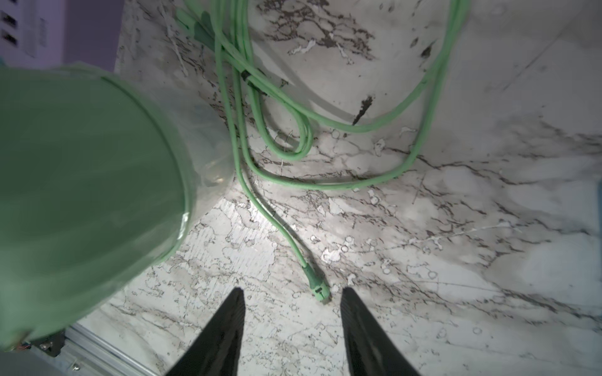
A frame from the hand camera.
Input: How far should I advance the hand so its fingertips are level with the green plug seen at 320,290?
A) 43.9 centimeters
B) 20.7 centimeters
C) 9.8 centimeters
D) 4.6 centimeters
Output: D)
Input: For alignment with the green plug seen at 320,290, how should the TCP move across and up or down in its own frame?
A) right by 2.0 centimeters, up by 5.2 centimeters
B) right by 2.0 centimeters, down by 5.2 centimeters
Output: B)
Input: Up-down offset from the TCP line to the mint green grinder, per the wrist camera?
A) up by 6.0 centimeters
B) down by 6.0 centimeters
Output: A)
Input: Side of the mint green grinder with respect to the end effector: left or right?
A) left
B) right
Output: A)
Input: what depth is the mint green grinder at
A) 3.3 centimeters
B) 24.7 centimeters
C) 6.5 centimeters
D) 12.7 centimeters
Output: C)
